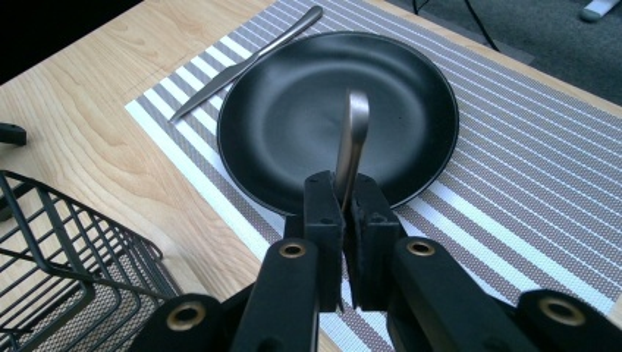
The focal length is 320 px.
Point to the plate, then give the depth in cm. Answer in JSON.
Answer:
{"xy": [294, 110], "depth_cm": 31.6}

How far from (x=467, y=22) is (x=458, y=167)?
128.6 centimetres

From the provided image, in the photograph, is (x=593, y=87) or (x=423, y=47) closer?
(x=423, y=47)

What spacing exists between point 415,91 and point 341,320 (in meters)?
0.210

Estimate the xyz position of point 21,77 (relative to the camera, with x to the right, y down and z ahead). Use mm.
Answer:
(-378, -129, 415)

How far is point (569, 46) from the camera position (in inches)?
45.79

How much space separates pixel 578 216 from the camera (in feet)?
0.790

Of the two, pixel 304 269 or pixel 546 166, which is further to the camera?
pixel 546 166

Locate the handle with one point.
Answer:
[351,138]

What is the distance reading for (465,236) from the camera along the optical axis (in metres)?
0.245

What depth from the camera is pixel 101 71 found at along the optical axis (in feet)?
1.310

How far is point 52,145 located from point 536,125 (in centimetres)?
49.0

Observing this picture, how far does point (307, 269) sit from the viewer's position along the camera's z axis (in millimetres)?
64

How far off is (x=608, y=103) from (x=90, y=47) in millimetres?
591

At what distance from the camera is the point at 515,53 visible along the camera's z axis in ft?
3.868

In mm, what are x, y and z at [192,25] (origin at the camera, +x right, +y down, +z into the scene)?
(-156, -199, 420)

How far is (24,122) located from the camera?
1.222 feet

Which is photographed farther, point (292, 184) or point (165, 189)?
point (165, 189)

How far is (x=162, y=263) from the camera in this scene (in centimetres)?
26.6
